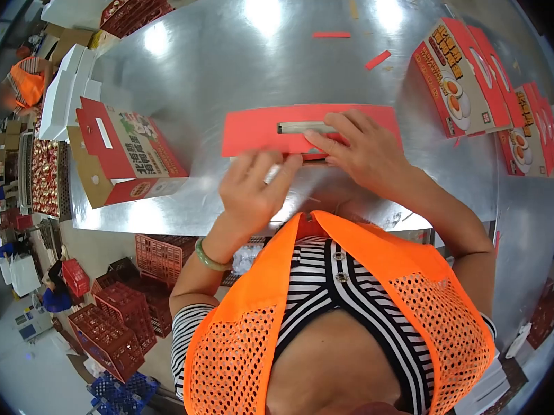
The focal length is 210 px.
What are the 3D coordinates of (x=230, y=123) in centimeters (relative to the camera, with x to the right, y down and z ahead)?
(-7.5, -13.8, 32.2)

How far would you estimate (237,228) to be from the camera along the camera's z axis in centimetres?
28.4

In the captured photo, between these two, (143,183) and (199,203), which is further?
(199,203)

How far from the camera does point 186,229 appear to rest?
1.985 feet

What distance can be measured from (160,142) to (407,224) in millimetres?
743

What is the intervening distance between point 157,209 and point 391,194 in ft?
2.104

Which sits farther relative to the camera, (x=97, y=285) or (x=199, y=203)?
(x=97, y=285)

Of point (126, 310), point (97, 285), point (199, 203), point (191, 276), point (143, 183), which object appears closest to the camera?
point (191, 276)

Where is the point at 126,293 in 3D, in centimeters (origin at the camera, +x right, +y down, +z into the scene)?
(-91.8, 53.9, 98.8)

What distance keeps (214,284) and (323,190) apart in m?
0.351

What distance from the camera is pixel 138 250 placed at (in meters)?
1.251

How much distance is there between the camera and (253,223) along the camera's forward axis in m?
0.277

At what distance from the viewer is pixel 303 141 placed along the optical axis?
0.305m

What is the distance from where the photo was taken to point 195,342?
0.623ft

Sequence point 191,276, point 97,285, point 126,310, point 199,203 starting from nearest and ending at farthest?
point 191,276 < point 199,203 < point 126,310 < point 97,285

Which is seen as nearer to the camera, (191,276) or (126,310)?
(191,276)

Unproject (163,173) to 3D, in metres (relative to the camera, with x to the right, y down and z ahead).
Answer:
(-0.282, -0.084, 0.472)

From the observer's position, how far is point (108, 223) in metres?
0.640

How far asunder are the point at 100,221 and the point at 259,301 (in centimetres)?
84.0

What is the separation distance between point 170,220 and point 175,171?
16.9 cm

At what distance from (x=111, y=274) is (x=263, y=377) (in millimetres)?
1774

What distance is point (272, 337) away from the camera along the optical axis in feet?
0.569

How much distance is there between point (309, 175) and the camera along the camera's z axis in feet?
1.758
